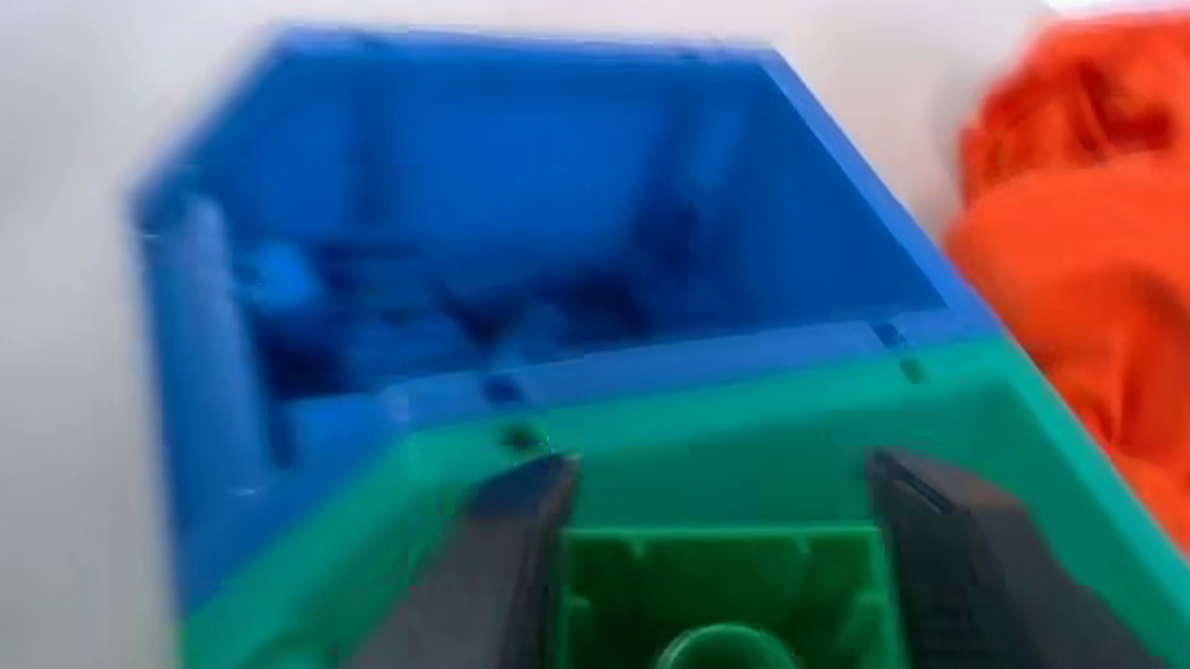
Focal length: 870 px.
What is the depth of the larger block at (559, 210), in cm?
21.7
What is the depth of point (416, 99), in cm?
20.4
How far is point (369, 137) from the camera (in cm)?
20.6
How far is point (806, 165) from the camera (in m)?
0.24
